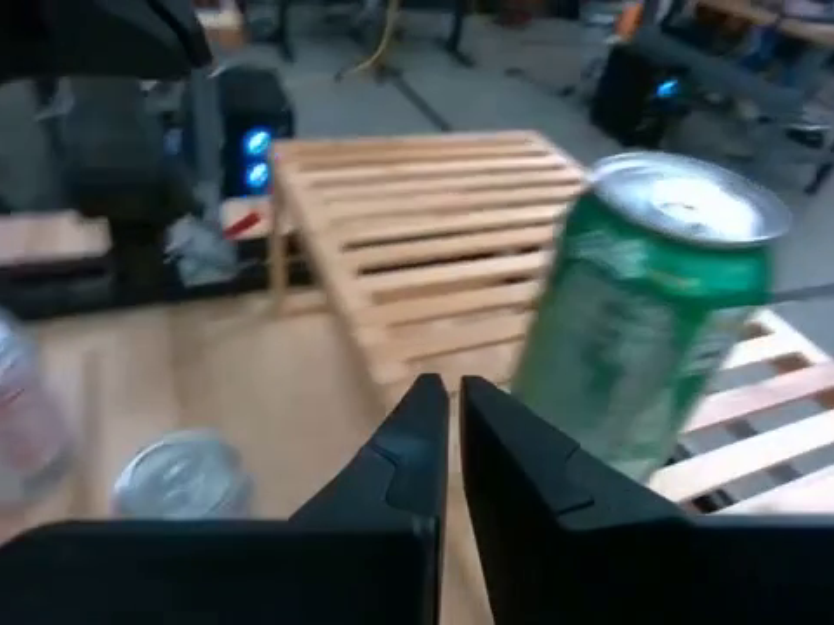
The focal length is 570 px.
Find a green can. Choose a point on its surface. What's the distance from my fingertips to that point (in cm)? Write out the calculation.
Where the fingertips would meet: at (465, 404), depth ≈ 10.9 cm
Green can: at (659, 283), depth ≈ 15.6 cm
Ahead = object depth - fingertip depth = 15.6 - 10.9 = 4.7 cm
Right of the fingertips ≈ 5.8 cm
Down from the fingertips ≈ -2.5 cm
Straight-line distance = √(ahead² + right² + down²) = √(4.7² + 5.8² + (-2.5)²) = 7.9 cm
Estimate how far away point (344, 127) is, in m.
3.120
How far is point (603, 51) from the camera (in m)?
4.956
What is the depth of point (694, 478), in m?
0.238
